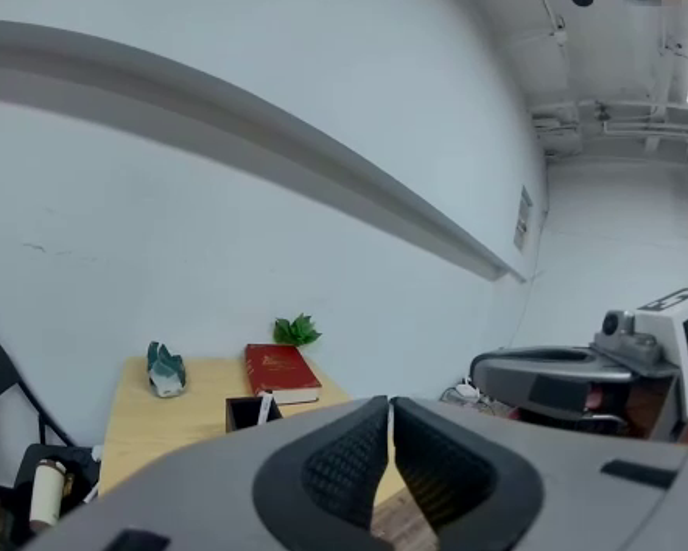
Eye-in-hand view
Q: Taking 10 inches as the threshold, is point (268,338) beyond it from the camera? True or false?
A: True.
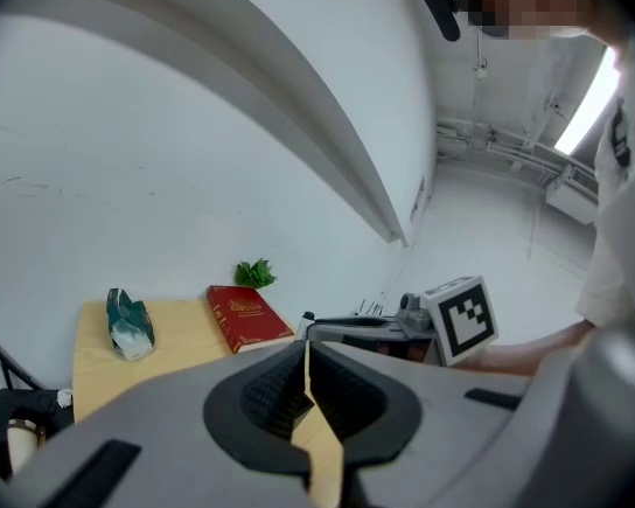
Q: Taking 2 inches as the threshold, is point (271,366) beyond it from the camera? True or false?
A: True.
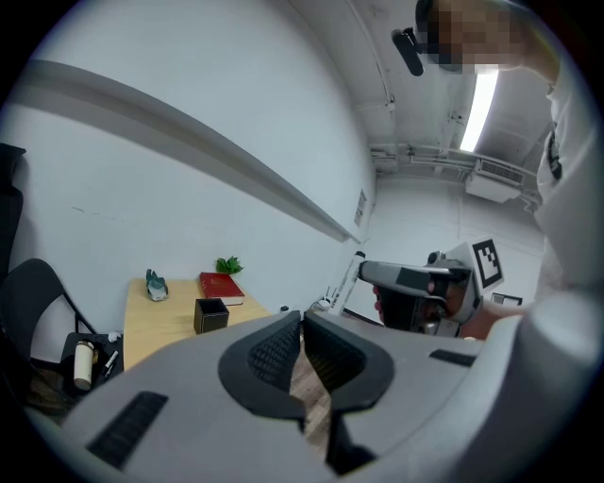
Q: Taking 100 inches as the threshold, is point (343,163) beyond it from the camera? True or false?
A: False.
